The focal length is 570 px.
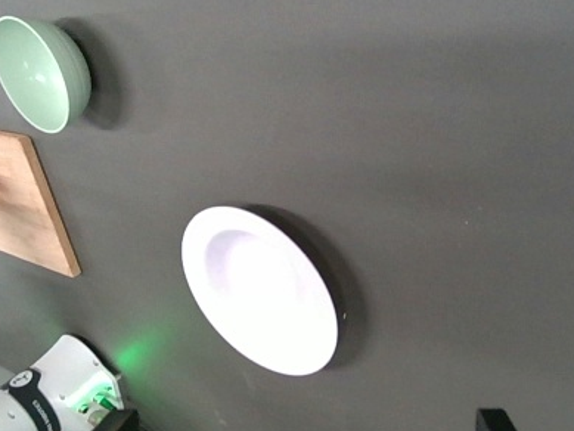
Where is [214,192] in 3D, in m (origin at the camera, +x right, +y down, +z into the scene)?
(-0.081, -0.026, 0.662)

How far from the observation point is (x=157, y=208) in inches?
29.41

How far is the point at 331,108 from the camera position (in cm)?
50.9

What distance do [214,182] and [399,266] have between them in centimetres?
23.5

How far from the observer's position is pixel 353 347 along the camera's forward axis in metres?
0.636

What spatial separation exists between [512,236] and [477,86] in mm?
127

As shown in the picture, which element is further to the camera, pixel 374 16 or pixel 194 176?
pixel 194 176

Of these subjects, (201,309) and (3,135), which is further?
(3,135)

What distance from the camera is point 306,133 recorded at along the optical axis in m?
0.540

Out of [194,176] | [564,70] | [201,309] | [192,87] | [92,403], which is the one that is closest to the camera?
[564,70]

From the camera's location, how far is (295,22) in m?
0.492

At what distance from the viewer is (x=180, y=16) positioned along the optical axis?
0.571 meters

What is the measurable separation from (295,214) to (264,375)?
0.930 ft

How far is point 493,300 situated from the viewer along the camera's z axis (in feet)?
1.614

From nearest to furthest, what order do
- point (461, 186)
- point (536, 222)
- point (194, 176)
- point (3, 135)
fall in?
point (536, 222), point (461, 186), point (194, 176), point (3, 135)

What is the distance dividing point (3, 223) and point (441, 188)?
83.6 cm

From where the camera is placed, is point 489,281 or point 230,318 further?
point 230,318

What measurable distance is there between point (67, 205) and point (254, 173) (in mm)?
411

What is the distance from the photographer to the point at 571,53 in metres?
0.367

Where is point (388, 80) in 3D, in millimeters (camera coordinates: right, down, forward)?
(83, -110, 461)

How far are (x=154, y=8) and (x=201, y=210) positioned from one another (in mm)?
229

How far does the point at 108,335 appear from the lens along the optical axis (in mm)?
1023

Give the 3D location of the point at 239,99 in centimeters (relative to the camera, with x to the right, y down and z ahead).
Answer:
(-4.6, -11.4, 57.3)
